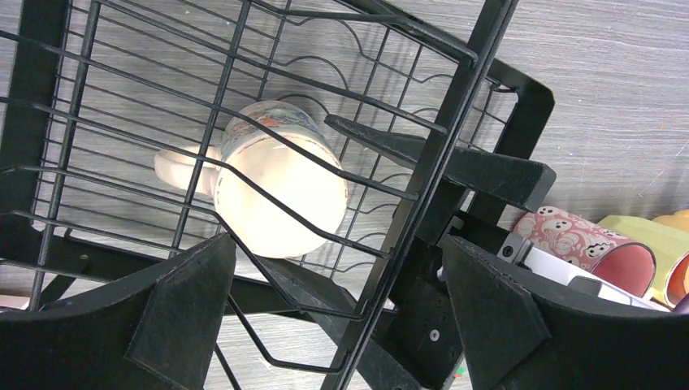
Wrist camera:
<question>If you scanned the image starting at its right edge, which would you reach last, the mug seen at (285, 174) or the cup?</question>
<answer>the mug</answer>
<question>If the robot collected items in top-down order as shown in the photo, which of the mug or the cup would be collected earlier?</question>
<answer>the mug</answer>
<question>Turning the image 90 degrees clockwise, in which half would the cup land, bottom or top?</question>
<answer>bottom</answer>
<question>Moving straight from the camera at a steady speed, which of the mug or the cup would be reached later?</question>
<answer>the cup</answer>
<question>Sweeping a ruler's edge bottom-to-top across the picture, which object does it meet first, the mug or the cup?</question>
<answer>the cup</answer>
